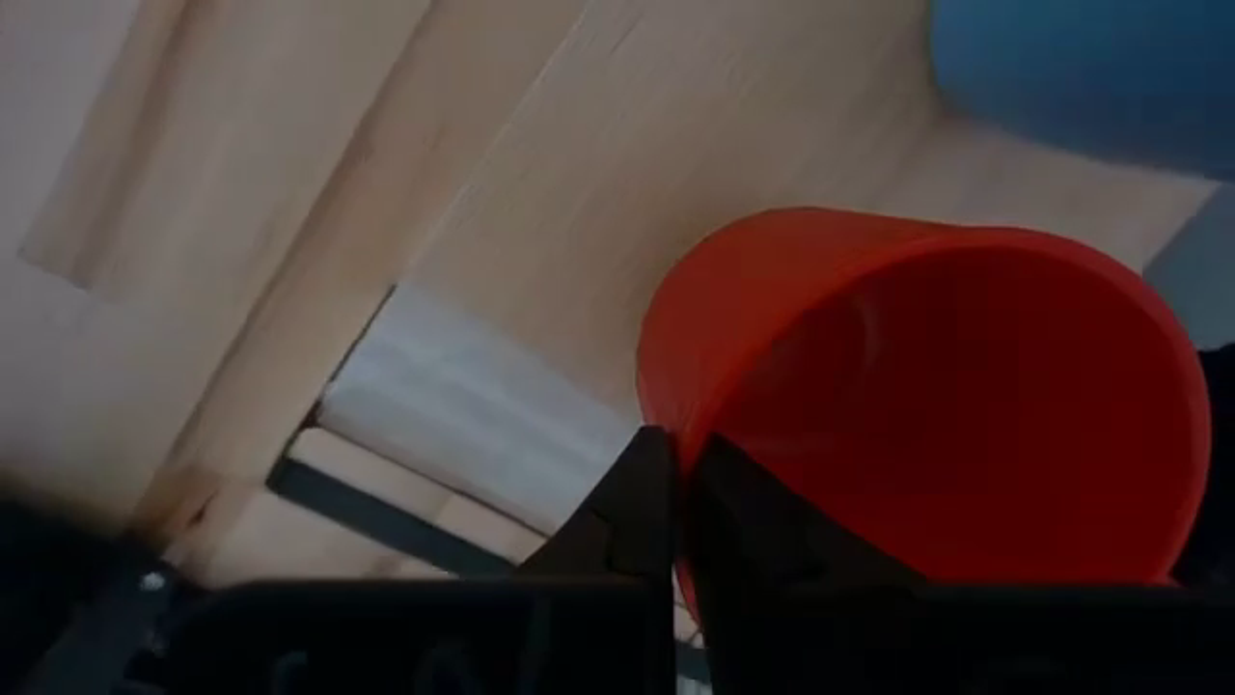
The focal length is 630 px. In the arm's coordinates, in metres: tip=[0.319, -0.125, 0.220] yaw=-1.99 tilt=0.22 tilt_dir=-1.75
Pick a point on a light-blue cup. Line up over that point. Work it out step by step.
Light-blue cup: pixel (1100, 76)
Where the gripper would land: (597, 339)
Gap right in the picture: about 0.088 m
Gap up in the picture: about 0.065 m
Picture right, in the arm's axes = (cos(yaw), sin(yaw)) = (cos(-1.99), sin(-1.99)) = (-0.407, -0.913)
Picture up, in the arm's axes = (-sin(yaw), cos(yaw)) = (0.913, -0.407)
Move = gap right * picture right + gap up * picture up = 0.088 * (-0.407, -0.913) + 0.065 * (0.913, -0.407) = (0.024, -0.107) m
Target = tip + move = (0.319, -0.125) + (0.024, -0.107) = (0.343, -0.232) m
Distance to move = sqrt(0.024^2 + (-0.107)^2) = 0.110 m
Lined up before moving (within 0.02 m)? 0.110 >= 0.02, so no
